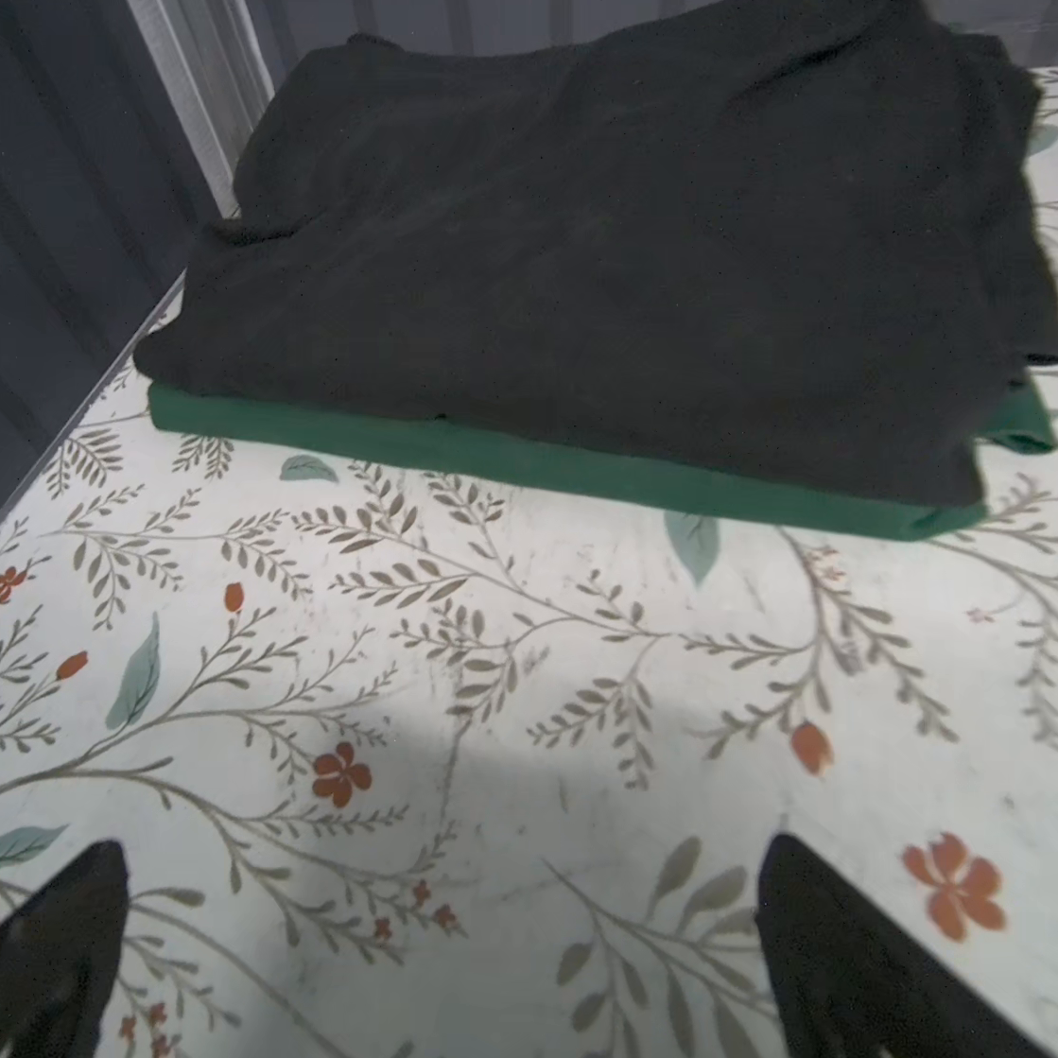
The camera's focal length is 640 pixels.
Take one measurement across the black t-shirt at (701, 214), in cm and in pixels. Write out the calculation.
Real span ≈ 26.2 cm
Opposite edges: (243, 152), (1050, 262)
Span in the image = sqrt((1050 - 243)^2 + (262 - 152)^2) = 814 px
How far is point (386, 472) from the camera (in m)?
0.210
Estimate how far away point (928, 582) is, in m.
0.156
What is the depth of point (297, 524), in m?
0.204
